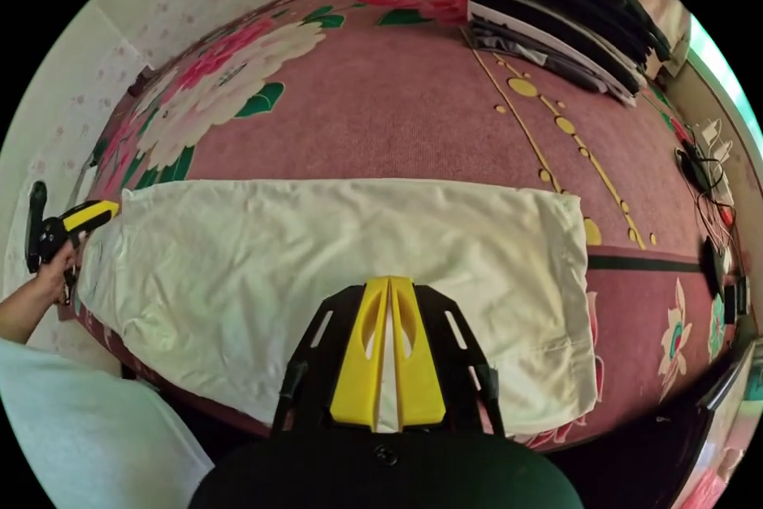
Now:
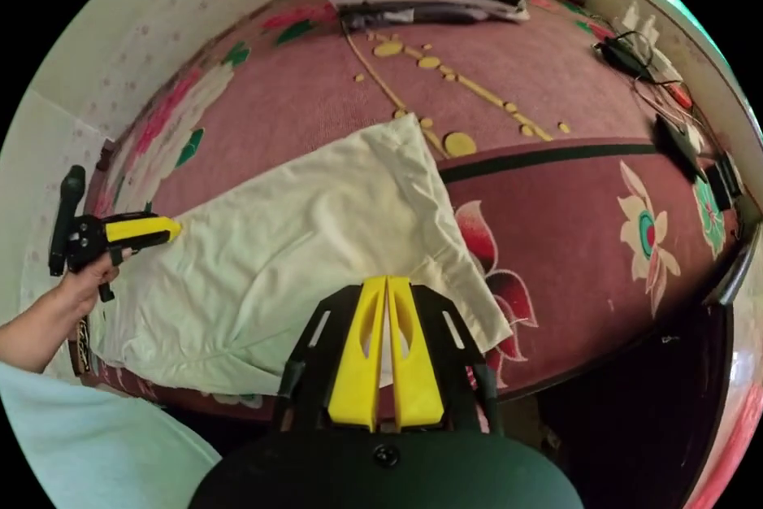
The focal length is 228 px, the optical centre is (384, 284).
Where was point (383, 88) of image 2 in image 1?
[527, 135]
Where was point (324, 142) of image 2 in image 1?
[470, 174]
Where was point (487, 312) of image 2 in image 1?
[588, 393]
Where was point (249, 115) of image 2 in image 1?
[360, 91]
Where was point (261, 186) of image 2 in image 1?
[394, 194]
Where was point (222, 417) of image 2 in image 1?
[256, 437]
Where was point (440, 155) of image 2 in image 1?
hidden
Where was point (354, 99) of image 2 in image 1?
[499, 134]
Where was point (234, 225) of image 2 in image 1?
[343, 228]
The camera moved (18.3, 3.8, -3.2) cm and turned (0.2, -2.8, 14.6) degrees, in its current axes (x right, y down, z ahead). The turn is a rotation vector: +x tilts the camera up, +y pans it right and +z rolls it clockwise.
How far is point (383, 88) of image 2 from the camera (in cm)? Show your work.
In image 1: (527, 135)
Lens distortion: too large to triangulate
Depth by eye: about 31.0 cm
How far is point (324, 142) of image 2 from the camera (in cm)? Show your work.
In image 1: (470, 174)
Lens distortion: too large to triangulate
Depth by eye: about 31.3 cm
